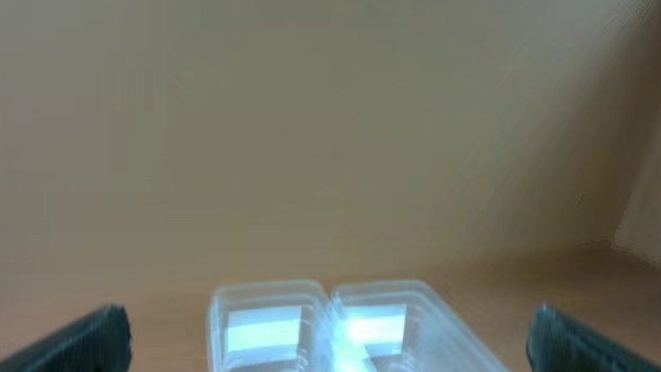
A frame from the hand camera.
- Not the pixel distance, the real one: how far is point (630, 190) from point (140, 313)?
[a] 104 centimeters
[b] 58 centimeters
- [a] 104 centimeters
- which of point (276, 158) and point (157, 76) does the camera see from farther away
[a] point (276, 158)
[b] point (157, 76)
- [a] point (276, 158)
- Let me know the depth of point (630, 190).
[a] 140 centimeters
[b] 95 centimeters
- [b] 95 centimeters
- Point (140, 313) is it farther from camera than point (77, 41)?
[a] Yes
[b] No
- [a] Yes
- Any idea how far point (77, 41) is from point (276, 158)?
[a] 30 centimeters
[b] 72 centimeters
[c] 46 centimeters
- [a] 30 centimeters
